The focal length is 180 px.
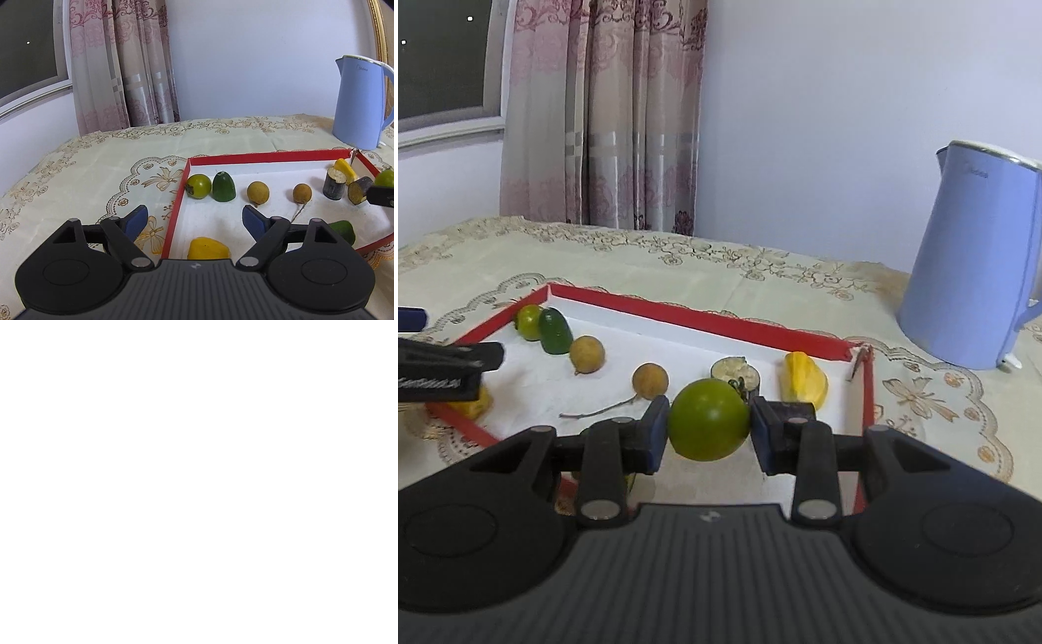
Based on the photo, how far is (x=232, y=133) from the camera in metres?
0.45

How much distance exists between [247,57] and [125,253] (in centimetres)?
119.1

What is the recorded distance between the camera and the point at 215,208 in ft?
0.77

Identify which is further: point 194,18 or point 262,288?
point 194,18

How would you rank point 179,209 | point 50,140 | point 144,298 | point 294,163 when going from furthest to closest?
point 50,140 > point 294,163 > point 179,209 > point 144,298

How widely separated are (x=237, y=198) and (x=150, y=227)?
123 millimetres

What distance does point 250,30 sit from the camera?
869 mm

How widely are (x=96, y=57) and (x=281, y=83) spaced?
1.04 meters

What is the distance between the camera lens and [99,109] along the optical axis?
2.428 feet

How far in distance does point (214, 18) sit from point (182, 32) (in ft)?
0.79

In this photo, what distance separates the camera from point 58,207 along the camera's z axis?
0.852ft

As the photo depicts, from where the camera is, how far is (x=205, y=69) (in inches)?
43.66

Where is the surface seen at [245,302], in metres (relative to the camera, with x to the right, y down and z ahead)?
(0.015, 0.041, 0.041)

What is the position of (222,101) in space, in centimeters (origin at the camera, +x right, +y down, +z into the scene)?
(18.0, -41.6, 117.3)

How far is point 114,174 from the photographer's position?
343 mm

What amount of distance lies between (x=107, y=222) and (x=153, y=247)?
0.396 feet

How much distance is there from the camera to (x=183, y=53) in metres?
1.10

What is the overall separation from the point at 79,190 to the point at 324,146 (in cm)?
53.4

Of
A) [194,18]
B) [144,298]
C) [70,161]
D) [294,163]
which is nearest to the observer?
[144,298]

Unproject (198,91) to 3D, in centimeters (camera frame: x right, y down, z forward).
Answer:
(1.9, -49.8, 120.1)

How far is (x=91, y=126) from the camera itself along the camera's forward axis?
76.7cm

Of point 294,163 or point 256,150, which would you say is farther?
point 256,150

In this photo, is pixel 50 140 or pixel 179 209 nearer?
pixel 179 209
